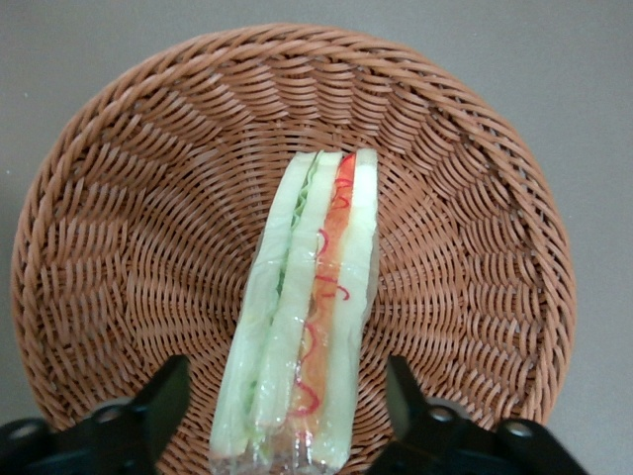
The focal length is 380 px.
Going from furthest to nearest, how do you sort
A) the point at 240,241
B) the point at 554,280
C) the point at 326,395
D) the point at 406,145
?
the point at 240,241
the point at 406,145
the point at 554,280
the point at 326,395

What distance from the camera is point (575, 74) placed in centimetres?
22.7

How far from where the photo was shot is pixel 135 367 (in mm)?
244

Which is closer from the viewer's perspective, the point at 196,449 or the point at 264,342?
the point at 264,342

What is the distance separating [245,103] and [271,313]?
0.121m

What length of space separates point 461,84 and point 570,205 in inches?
4.79

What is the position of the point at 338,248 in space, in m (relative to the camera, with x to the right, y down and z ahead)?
(0.008, 0.003, 0.163)

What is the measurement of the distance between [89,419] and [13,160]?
0.711ft

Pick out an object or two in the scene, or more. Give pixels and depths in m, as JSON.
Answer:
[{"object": "sandwich", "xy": [306, 317], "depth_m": 0.146}]

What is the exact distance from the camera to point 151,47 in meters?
0.232

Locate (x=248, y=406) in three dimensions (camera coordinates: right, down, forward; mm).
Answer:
(-24, 55, 129)

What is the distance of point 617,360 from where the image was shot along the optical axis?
0.833 feet

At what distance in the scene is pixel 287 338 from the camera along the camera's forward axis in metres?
0.140

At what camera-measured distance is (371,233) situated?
0.171 metres

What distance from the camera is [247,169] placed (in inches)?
9.00

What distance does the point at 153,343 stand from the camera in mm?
245

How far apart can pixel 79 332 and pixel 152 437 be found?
0.462 feet

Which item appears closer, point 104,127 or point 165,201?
point 104,127
